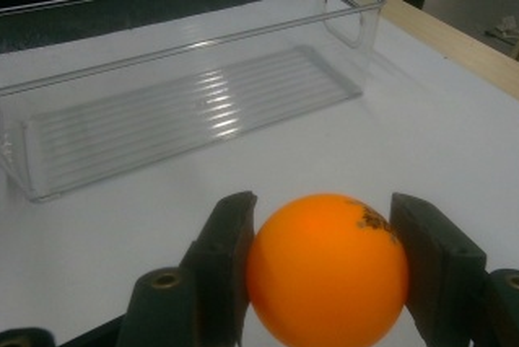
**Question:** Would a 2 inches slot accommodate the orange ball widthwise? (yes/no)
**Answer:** Yes.

